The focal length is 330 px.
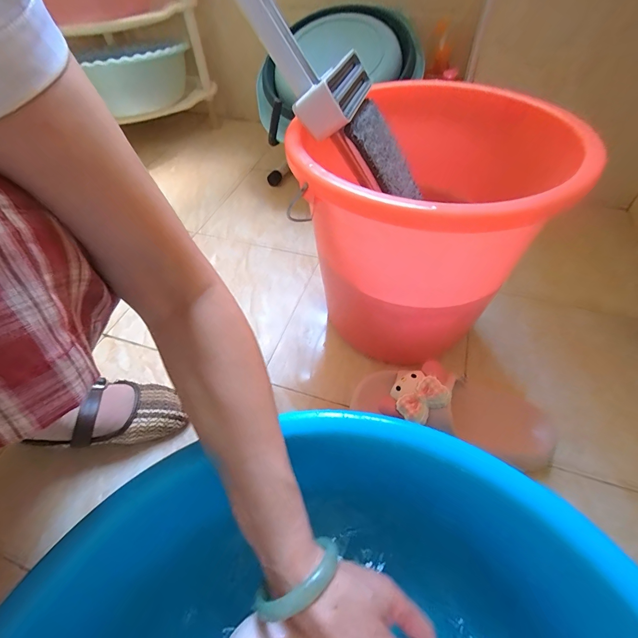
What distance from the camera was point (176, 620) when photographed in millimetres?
285

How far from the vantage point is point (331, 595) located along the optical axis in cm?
22.7

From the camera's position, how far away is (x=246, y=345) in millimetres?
262

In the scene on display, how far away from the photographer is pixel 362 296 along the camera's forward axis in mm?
416

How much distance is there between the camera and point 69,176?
0.16 m

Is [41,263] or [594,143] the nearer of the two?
[41,263]

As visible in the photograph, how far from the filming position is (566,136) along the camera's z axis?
377 mm

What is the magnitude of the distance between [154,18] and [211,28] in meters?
0.19

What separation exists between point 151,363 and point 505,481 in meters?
0.51

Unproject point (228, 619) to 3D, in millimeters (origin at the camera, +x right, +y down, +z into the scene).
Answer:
(-78, 261, 289)

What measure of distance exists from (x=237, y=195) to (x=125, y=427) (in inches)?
23.62

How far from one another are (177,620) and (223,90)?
1.30 meters

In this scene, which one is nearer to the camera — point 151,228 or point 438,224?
point 151,228

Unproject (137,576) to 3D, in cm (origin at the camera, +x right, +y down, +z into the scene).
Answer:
(-16.0, 22.6, 29.4)

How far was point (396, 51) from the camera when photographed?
71.6cm

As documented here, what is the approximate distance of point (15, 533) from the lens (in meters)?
0.41

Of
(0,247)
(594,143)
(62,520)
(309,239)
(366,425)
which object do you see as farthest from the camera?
(309,239)

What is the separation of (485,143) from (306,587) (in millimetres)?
556

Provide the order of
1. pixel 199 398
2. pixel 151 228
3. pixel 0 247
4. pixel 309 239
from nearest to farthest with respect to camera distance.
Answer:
pixel 0 247
pixel 151 228
pixel 199 398
pixel 309 239

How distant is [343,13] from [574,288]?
79.9cm

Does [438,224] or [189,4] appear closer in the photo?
[438,224]

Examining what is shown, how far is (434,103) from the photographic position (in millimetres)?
482

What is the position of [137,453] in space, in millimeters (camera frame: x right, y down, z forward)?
(-248, 184, 457)
